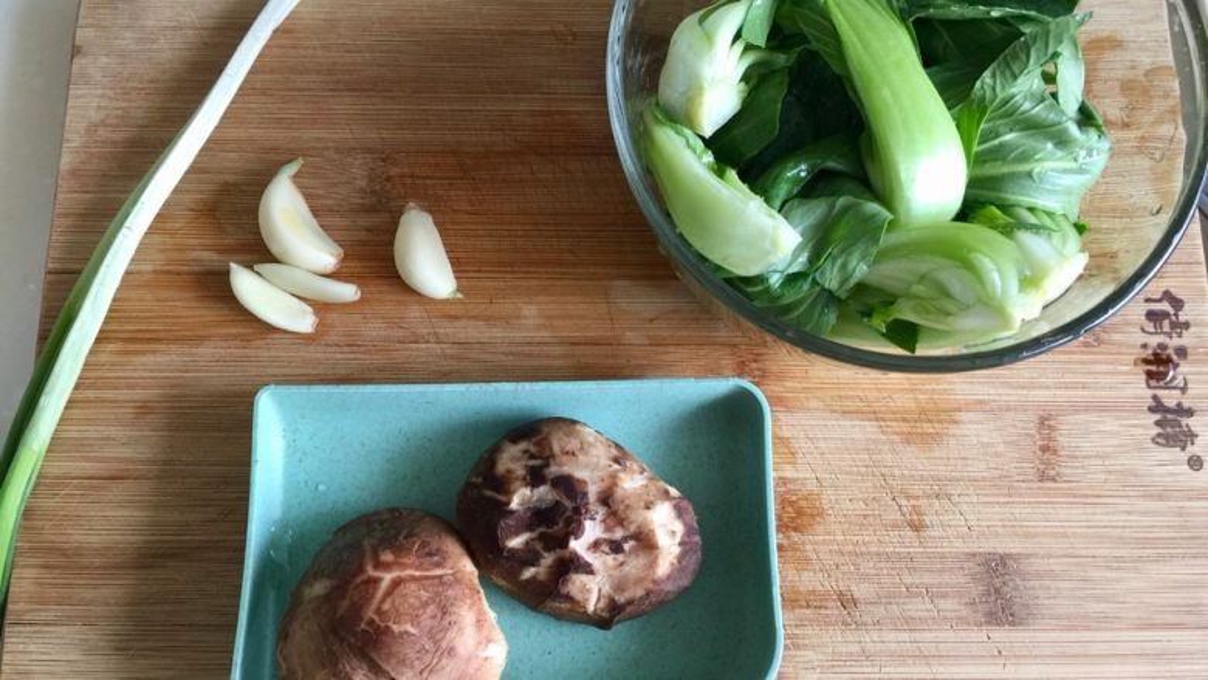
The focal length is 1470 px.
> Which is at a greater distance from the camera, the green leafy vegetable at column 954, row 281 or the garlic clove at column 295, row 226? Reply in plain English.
Of the two, the green leafy vegetable at column 954, row 281 and the garlic clove at column 295, row 226, the farther is the garlic clove.
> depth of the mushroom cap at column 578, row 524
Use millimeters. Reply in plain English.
The image puts the mushroom cap at column 578, row 524 at a depth of 358 mm.
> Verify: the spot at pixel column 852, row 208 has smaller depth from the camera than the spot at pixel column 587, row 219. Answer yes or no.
yes
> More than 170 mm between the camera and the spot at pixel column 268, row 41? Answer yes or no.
yes
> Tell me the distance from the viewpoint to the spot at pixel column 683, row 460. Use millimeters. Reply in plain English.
Looking through the camera, the spot at pixel column 683, row 460 is about 391 mm away.
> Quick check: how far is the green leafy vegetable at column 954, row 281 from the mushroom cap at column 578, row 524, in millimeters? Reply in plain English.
The green leafy vegetable at column 954, row 281 and the mushroom cap at column 578, row 524 sit about 107 mm from each other.
